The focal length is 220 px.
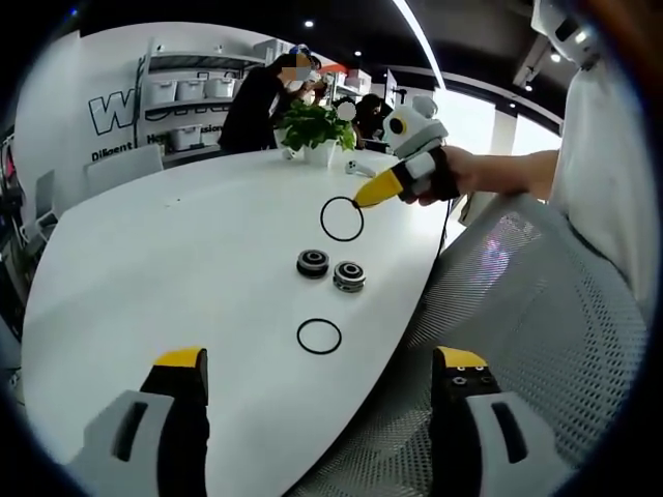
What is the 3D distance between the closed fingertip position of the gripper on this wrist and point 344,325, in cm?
10.9

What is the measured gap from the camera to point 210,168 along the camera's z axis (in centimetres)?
81.2

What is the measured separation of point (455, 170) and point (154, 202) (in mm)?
691

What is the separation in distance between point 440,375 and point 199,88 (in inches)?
99.17

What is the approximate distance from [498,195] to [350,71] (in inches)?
198.78

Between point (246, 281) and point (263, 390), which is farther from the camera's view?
point (246, 281)

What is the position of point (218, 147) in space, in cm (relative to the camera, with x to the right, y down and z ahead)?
(-117.7, -114.0, 195.7)

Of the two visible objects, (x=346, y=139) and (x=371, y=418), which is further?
(x=346, y=139)

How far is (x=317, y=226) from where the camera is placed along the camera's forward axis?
0.409m

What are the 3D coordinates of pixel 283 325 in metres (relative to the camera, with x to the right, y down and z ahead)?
(-0.045, 0.074, 0.212)

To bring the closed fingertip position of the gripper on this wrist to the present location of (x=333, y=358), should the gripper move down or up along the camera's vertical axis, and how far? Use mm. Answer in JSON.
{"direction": "down", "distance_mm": 40}

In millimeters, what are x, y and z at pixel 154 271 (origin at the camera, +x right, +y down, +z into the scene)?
(-250, 27, 245)

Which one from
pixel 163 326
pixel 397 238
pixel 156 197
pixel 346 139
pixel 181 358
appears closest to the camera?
pixel 181 358

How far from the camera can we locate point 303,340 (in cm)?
20.1

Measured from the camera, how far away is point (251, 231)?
0.369 m

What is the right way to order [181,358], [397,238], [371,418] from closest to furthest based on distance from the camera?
[181,358] < [371,418] < [397,238]

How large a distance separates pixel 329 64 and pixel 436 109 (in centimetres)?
465.0

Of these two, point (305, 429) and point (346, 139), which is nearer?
point (305, 429)

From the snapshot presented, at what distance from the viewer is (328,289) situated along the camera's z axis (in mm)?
267

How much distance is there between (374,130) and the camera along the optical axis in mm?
1929

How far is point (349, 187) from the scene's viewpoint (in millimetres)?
667

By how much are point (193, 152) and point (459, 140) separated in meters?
5.429

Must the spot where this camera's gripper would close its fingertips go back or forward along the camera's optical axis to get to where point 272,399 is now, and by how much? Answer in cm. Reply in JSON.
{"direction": "forward", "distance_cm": 2.9}

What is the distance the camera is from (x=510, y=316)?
0.147 m

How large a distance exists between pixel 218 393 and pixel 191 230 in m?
0.314

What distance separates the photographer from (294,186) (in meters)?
0.615

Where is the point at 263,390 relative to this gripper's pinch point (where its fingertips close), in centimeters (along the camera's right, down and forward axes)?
(-5.6, 5.6, 3.4)
